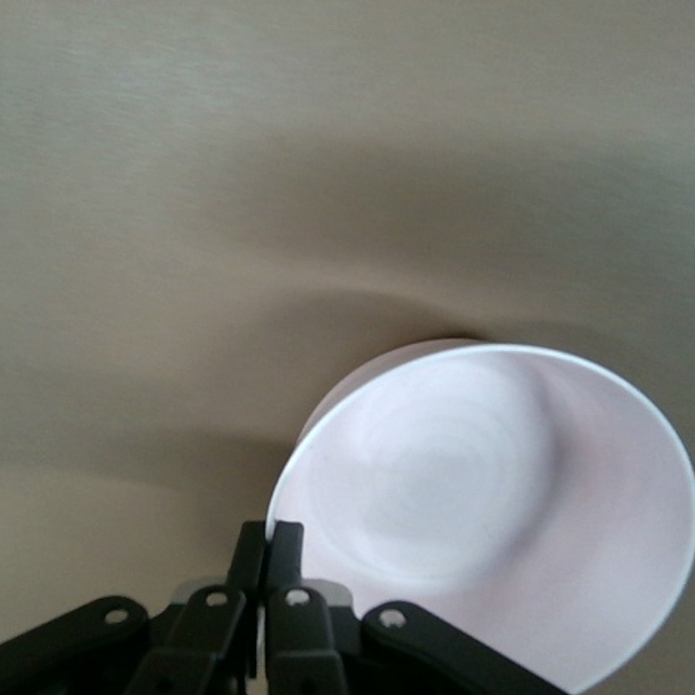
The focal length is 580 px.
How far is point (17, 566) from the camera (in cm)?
21.8
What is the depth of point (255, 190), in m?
0.170
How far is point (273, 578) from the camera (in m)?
0.132
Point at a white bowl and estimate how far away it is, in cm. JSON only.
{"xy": [501, 488], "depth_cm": 18.4}
